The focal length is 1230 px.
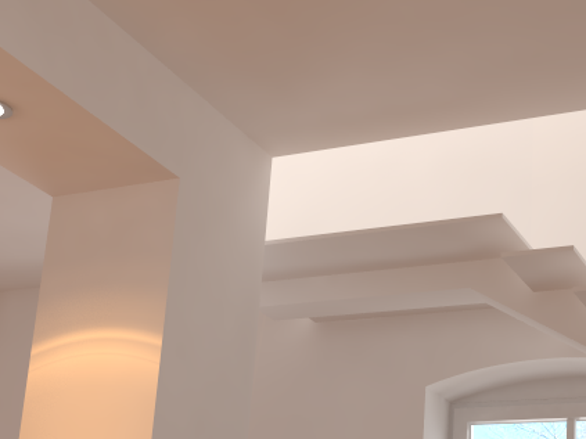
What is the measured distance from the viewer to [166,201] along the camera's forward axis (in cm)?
488

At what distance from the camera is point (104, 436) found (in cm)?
460

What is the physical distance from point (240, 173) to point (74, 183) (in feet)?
2.39

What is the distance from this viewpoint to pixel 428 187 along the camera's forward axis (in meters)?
6.60

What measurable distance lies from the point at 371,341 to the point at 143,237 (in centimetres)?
193

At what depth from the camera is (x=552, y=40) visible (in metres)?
4.50

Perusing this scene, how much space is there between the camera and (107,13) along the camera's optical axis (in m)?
4.57

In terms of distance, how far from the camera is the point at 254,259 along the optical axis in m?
5.35

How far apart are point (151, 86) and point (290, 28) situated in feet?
2.00

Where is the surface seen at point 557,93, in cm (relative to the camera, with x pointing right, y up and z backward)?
(103, 49, -486)

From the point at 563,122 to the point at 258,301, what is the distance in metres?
2.04

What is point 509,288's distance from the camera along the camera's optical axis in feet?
17.8

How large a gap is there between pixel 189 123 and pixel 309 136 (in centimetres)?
62

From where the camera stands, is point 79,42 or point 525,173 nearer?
point 79,42

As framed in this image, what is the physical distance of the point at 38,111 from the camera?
444 cm

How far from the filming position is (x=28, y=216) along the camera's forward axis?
653 cm

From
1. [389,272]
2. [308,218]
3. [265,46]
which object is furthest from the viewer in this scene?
[308,218]

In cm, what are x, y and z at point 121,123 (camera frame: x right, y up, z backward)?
(-63, 35, -458)

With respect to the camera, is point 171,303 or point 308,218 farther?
point 308,218

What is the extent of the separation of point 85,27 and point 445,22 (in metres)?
1.28

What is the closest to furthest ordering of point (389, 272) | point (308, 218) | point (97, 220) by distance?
point (97, 220) → point (389, 272) → point (308, 218)

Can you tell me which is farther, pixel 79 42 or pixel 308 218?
pixel 308 218

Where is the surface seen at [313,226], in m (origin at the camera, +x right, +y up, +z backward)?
(0.12, -0.04, -6.85)
